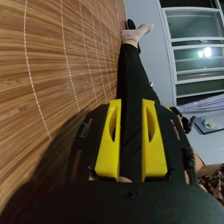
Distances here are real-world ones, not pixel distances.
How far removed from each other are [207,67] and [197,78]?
0.44m

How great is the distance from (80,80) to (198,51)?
3153 mm

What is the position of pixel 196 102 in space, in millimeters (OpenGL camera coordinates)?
(1940, 193, -2248)

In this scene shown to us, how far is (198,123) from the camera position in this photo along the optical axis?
206.6 cm

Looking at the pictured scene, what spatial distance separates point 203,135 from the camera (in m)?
1.75

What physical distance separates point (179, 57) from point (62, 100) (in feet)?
9.68

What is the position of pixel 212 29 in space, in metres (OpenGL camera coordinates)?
(2.456, 2.065, -1.732)

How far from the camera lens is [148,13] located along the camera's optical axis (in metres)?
1.99

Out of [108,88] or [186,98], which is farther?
[186,98]

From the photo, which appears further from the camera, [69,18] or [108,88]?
[108,88]

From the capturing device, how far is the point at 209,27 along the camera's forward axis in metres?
1.75

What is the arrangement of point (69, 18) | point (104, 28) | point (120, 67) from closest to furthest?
point (69, 18), point (104, 28), point (120, 67)

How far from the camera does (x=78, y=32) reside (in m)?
0.23

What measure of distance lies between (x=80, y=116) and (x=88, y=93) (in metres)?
0.06

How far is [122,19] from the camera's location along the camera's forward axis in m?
0.89

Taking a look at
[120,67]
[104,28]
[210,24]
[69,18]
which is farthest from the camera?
[210,24]

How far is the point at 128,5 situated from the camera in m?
1.99

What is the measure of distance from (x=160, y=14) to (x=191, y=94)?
210.5 cm

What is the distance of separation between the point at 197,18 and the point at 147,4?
1.34 m

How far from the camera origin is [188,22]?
6.231ft

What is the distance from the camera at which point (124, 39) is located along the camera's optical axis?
2.459ft

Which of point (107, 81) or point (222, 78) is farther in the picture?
point (222, 78)

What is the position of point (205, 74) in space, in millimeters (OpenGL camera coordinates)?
(2340, 929, -2241)
